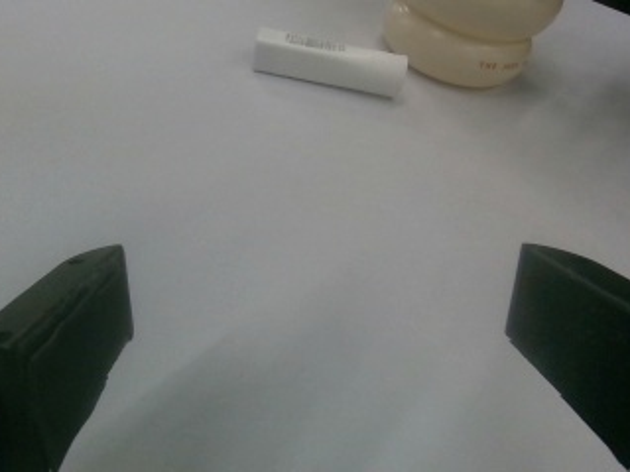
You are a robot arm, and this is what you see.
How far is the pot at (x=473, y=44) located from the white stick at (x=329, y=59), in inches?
3.6 in.
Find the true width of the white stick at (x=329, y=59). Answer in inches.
0.9 in.
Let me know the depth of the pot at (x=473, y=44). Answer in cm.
25.9 cm.
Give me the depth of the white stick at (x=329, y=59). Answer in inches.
9.6 in.
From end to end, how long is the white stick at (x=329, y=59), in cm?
8.7 cm.
